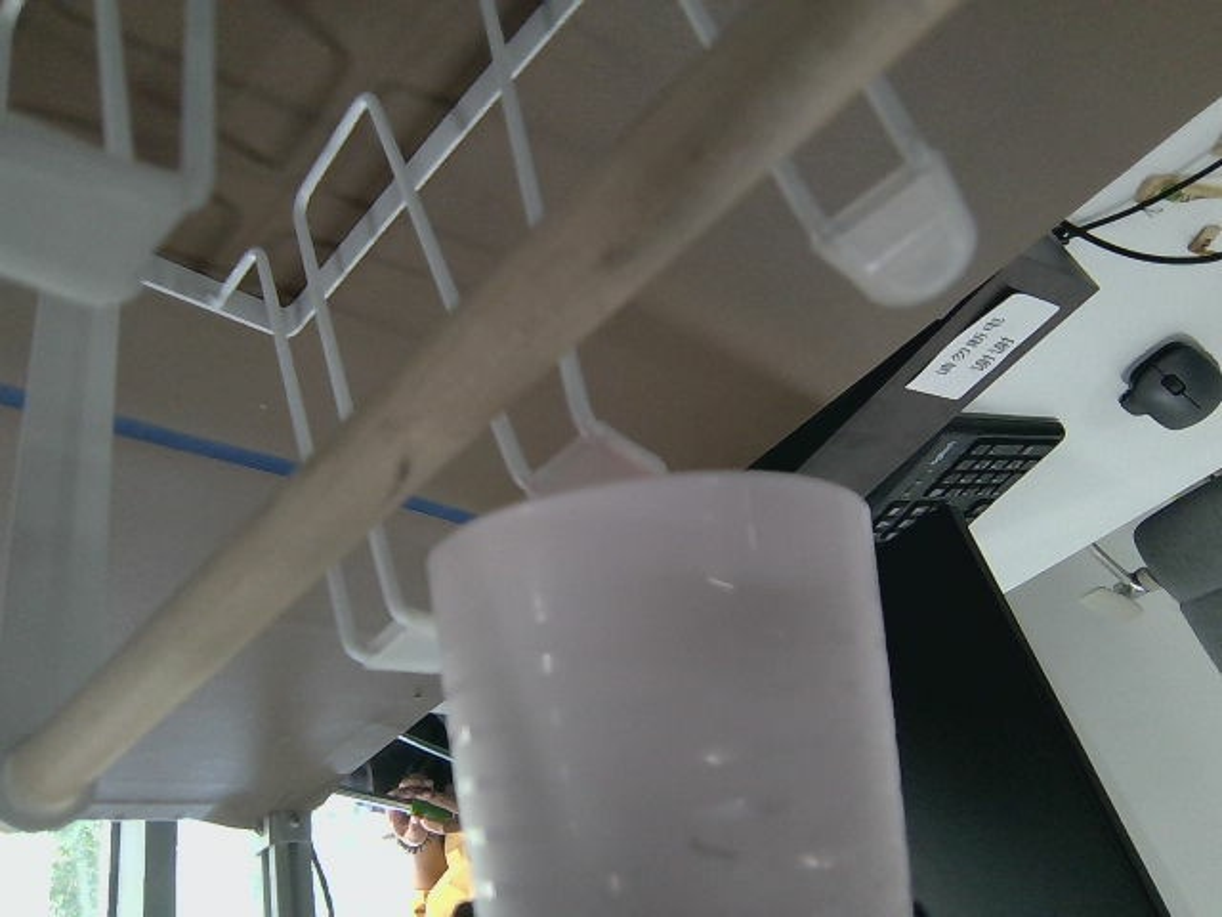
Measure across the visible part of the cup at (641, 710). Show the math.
Real size ≈ 6.5 cm
Edges: (449, 731), (888, 684)
Apparent size = √((888 − 449)² + (731 − 684)²) = 442 px
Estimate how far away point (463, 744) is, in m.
0.130
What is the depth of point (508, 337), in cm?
10.2
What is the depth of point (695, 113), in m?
0.088
